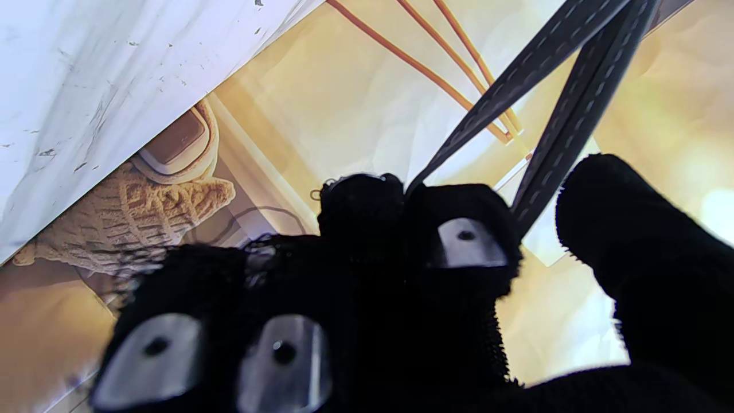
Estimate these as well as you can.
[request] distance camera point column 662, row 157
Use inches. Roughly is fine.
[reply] Its depth is about 21 in.
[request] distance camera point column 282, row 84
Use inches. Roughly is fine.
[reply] Its depth is about 19 in.
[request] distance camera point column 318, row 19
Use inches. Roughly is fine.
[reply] Its depth is about 19 in.
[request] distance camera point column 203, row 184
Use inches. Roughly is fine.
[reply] Its depth is about 18 in.
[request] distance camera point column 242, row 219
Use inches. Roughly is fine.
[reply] Its depth is about 18 in.
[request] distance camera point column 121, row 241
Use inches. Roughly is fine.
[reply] Its depth is about 18 in.
